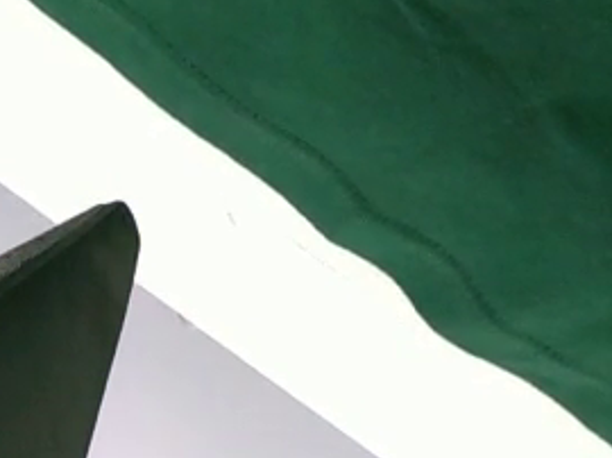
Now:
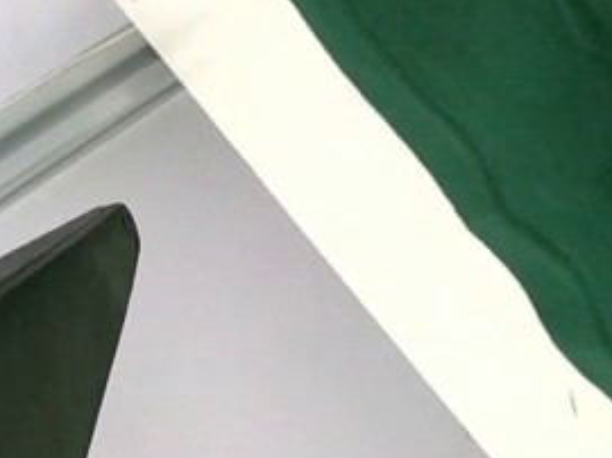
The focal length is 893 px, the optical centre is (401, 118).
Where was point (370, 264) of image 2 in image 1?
[28, 150]
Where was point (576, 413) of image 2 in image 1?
[243, 220]
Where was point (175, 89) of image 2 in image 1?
out of view
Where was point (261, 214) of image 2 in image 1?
out of view
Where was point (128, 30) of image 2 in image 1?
out of view
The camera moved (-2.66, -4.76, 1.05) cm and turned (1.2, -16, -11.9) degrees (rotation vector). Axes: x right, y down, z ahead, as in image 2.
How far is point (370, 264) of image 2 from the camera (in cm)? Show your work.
In image 1: (28, 150)
Lens distortion: small
With the camera's turn undone = (28, 150) rotated by (-1.2, 16, 11.9) degrees = (294, 118)
Shift in y = 118 - 264 = -146 px
Pixels from centre = 118 - 118 = 0 px
Depth = (focal length * move down - pixels from centre * move ahead) / shift = (893 * (-4.76) - 0 * 1.05) / (-146) = (-4250.68 - 0) / (-146) = -4250.68 / (-146) = 29.1 cm
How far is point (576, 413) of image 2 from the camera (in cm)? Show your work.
In image 1: (243, 220)
Lens distortion: small
With the camera's turn undone = (243, 220) rotated by (-1.2, 16, 11.9) degrees = (473, 229)
Shift in y = 229 - 413 = -184 px
Pixels from centre = 229 - 118 = 111 px
Depth = (focal length * move down - pixels from centre * move ahead) / shift = (893 * (-4.76) - 111 * 1.05) / (-184) = (-4250.68 - 116.55) / (-184) = -4367.23 / (-184) = 23.7 cm
